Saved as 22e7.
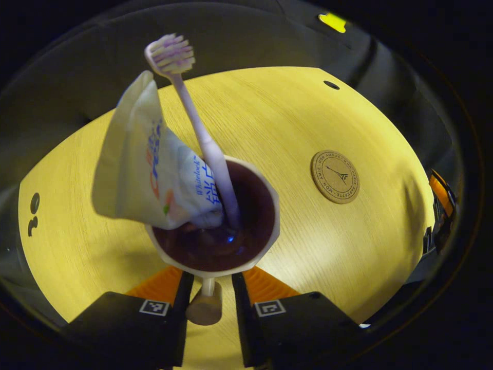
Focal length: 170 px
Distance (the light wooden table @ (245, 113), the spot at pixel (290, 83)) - 19.2 centimetres.
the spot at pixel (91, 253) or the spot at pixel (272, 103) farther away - The spot at pixel (272, 103).
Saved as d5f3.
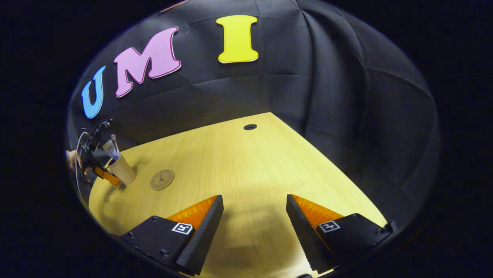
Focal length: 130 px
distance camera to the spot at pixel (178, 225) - 6.3 centimetres.
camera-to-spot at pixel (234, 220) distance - 17.0 centimetres.
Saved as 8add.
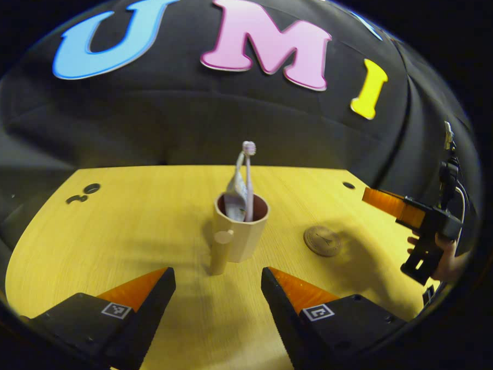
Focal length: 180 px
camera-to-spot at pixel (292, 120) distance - 46.4 centimetres.
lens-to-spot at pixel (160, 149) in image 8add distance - 43.9 centimetres.
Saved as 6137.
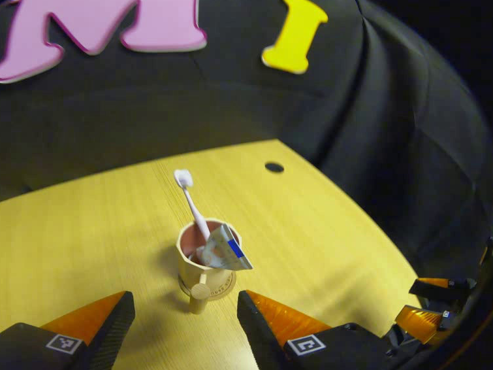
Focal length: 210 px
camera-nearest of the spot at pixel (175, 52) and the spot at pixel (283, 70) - The spot at pixel (175, 52).
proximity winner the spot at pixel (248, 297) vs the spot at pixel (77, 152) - The spot at pixel (248, 297).
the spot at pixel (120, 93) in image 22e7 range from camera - 19.0 centimetres.
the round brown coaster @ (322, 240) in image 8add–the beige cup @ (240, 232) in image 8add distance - 20.8 centimetres.
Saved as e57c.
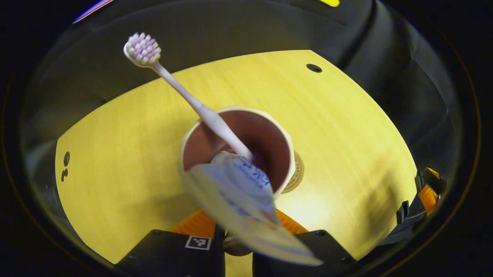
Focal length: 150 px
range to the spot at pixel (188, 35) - 22.6 centimetres.
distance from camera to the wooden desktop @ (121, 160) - 20.7 centimetres.
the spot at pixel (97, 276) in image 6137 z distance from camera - 23.5 centimetres.
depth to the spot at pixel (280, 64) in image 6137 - 39.8 centimetres.
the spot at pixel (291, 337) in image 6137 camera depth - 7.4 centimetres.
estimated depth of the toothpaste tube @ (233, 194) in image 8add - 22.9 centimetres.
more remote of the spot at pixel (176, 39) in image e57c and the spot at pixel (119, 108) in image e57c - The spot at pixel (119, 108) in image e57c.
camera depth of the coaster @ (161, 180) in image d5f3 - 27.6 centimetres.
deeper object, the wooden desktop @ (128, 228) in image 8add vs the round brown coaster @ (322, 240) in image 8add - The round brown coaster.
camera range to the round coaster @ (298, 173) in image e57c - 22.8 centimetres.
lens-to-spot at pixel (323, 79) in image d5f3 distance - 42.0 centimetres.
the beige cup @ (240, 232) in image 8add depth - 20.4 centimetres.
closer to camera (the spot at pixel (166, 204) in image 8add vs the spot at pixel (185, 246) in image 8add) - The spot at pixel (185, 246) in image 8add.
